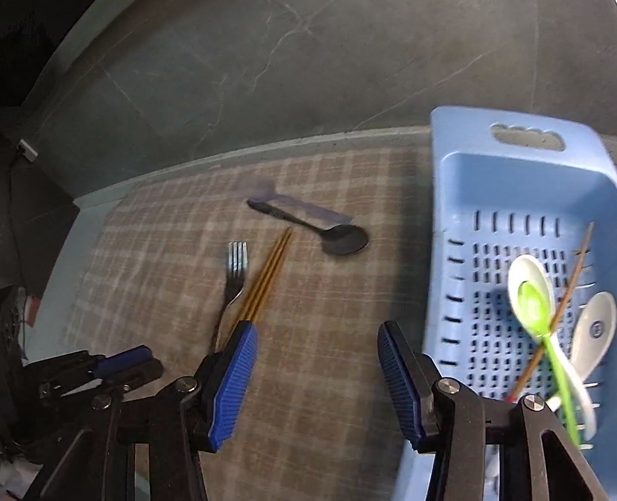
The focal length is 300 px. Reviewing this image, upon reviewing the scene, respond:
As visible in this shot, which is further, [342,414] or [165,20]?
[165,20]

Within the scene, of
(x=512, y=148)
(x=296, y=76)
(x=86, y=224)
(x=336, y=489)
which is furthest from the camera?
(x=86, y=224)

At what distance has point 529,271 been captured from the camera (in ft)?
0.601

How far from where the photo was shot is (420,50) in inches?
10.03

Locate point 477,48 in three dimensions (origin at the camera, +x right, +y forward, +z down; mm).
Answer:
(178, 226, -217)

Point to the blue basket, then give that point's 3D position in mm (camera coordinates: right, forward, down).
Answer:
(460, 184), at (125, 221, -55)

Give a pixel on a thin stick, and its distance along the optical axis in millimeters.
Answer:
(571,286), 175 millimeters

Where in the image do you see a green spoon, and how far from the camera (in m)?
[532, 301], 0.178 m

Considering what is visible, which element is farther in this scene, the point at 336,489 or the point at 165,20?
the point at 165,20

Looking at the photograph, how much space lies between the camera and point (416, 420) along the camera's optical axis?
0.066 meters

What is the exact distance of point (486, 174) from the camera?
205mm

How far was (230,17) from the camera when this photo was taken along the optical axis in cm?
25.6

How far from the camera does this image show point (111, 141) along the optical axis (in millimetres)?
495

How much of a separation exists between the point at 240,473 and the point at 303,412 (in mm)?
80

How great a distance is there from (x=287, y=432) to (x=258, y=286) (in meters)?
0.131

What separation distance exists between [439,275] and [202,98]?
15.64 inches

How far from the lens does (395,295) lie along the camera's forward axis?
0.220m

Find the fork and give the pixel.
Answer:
[237, 266]

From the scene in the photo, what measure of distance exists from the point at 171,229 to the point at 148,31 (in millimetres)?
278

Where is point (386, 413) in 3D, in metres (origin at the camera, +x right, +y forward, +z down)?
(0.053, 0.180, 0.113)

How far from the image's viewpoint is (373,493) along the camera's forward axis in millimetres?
152
